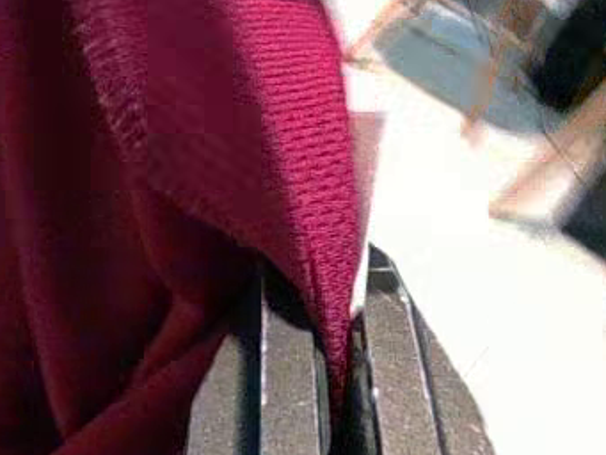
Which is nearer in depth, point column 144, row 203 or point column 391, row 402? Point column 391, row 402, it seems.
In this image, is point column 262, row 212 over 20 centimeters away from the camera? No
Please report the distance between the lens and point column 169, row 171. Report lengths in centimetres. It's about 8 centimeters away.
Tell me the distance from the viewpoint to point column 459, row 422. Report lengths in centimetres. Roughly 8 centimeters from the viewpoint.
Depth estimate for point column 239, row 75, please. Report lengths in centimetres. Roughly 8 centimeters.
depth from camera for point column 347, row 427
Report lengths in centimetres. It's about 8 centimeters away.
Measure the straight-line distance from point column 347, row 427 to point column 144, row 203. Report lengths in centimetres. Straight line: 4 centimeters.
